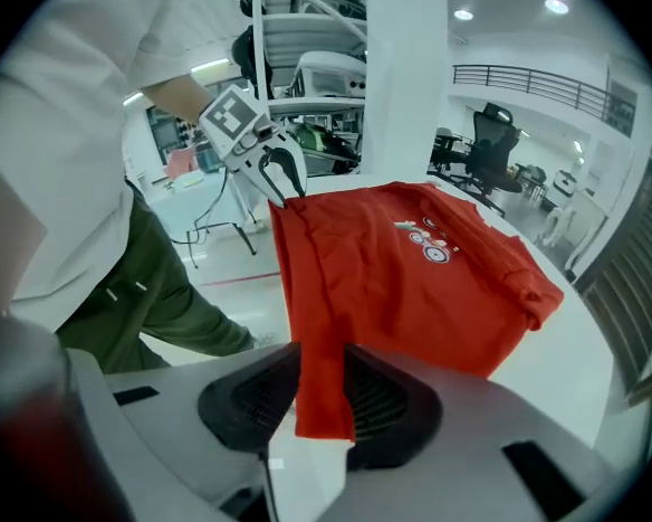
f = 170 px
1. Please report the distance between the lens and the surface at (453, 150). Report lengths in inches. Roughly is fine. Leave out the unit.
63
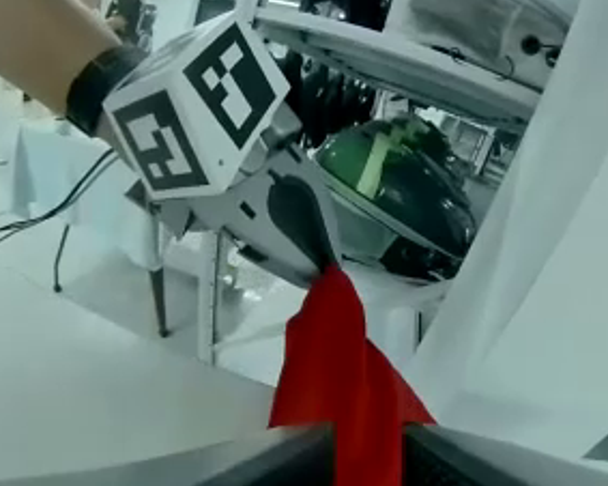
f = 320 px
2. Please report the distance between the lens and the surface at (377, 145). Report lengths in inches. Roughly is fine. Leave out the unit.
24
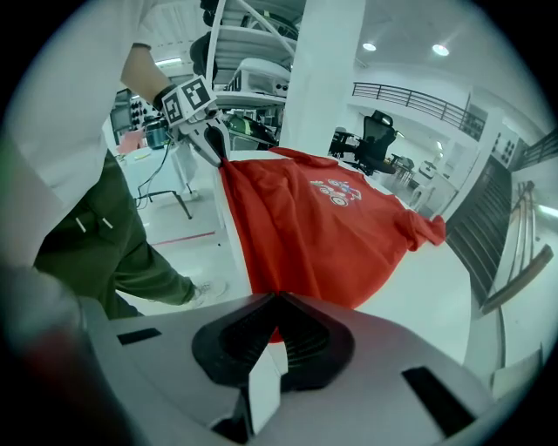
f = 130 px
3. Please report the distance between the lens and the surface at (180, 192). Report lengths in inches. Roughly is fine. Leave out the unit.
35
